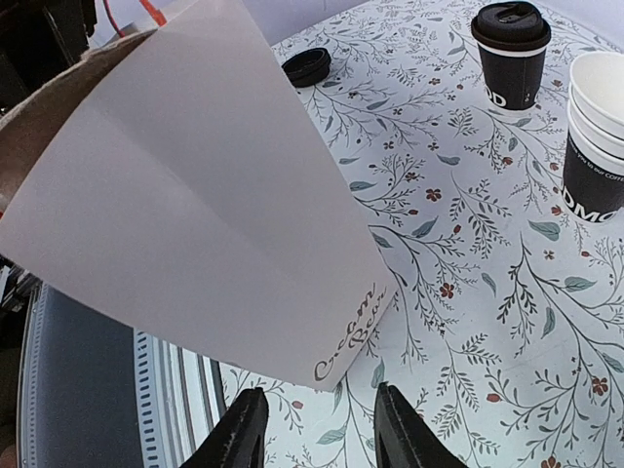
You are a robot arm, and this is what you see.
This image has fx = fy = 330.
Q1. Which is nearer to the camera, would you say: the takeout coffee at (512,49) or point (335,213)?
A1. Point (335,213) is nearer the lens.

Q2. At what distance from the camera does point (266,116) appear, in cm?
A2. 13.6 cm, roughly.

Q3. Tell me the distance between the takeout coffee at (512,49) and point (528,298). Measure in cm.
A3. 23.4 cm or so.

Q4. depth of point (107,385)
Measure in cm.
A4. That's 36.8 cm.

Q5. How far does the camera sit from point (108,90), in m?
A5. I'd say 0.083 m.

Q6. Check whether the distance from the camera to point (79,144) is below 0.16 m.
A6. Yes

